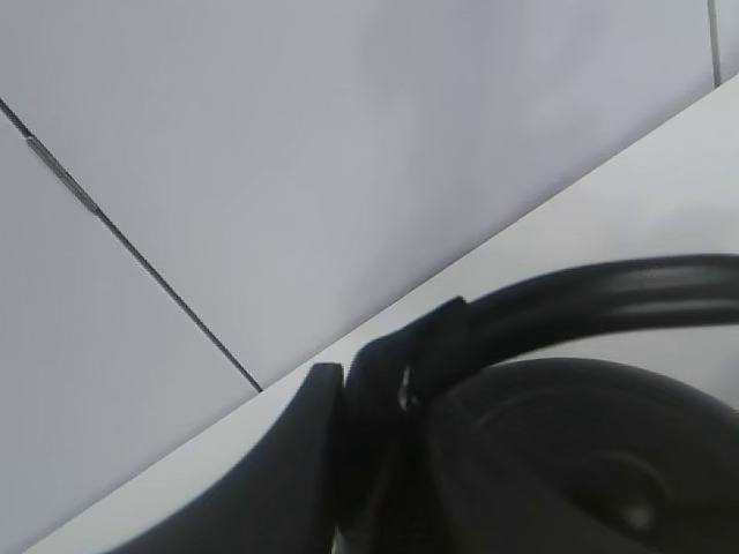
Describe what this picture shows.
A close view of dark gripper fingers at a curved black handle, with a dark round object on a white surface in front of pale panels.
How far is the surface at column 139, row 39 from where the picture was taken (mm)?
260
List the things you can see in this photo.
Dark gripper fingers, a curved black handle, a dark round object, a white surface, pale panels
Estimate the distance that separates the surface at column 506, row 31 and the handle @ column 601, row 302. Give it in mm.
292
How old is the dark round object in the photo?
I can't tell its age from the photo.
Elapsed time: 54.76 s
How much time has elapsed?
54.76 s
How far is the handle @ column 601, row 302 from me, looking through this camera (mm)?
88
